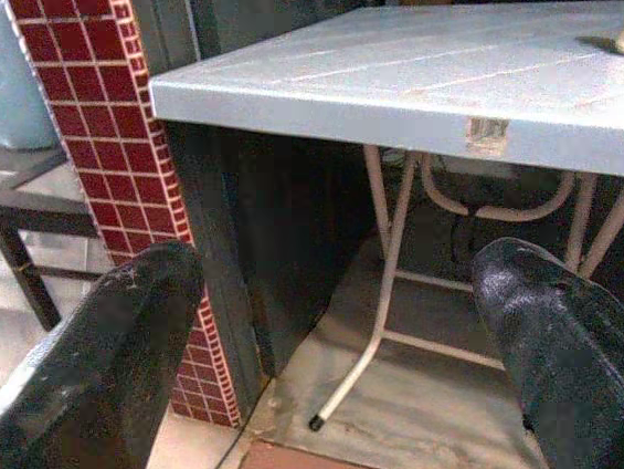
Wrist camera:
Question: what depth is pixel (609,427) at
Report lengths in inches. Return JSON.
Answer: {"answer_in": 2.4}

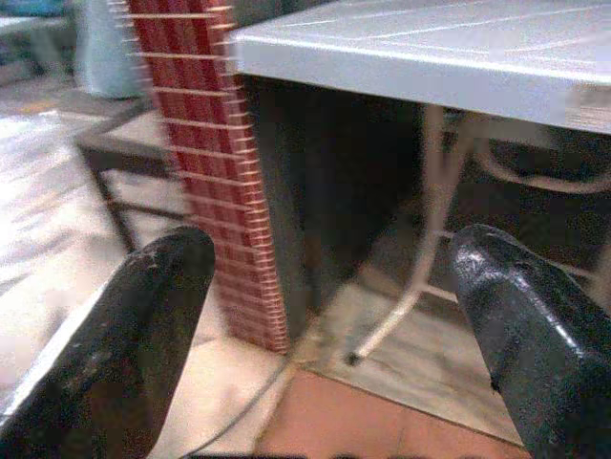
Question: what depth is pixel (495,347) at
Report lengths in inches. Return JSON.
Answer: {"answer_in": 3.1}

